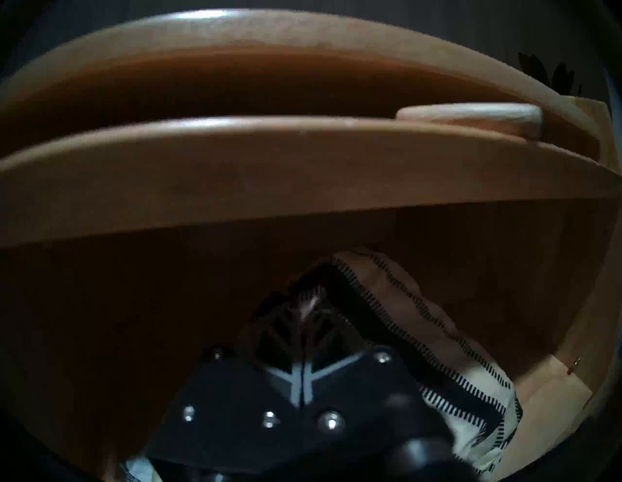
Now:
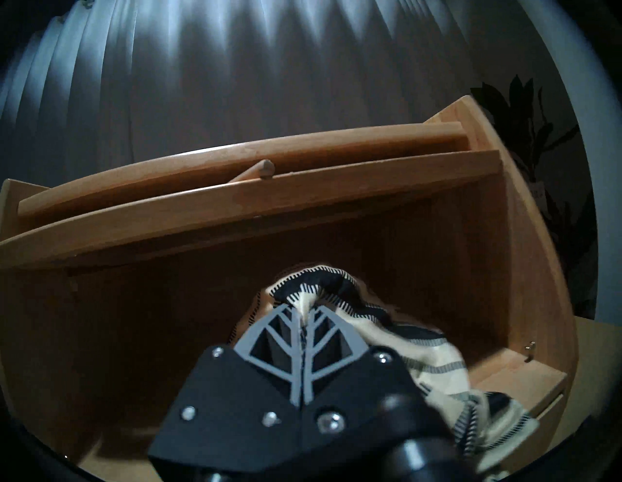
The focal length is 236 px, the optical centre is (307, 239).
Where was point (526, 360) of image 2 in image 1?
[567, 371]
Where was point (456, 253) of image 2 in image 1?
[539, 251]
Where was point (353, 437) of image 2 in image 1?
on the gripper
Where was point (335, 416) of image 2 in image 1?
on the gripper
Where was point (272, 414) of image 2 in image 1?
on the gripper
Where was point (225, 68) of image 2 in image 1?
out of view
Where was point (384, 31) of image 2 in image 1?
out of view
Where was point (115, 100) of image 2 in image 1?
out of view
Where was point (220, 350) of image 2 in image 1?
on the gripper
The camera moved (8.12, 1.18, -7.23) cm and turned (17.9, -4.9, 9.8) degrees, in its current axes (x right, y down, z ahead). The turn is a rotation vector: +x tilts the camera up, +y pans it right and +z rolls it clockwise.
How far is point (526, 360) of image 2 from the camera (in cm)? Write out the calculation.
Same point in image 1: (567, 371)
Lens distortion: too large to triangulate
Estimated depth ≈ 15.3 cm
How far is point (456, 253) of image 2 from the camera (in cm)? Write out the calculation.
Same point in image 1: (539, 251)
Lens distortion: too large to triangulate
Estimated depth ≈ 23.1 cm
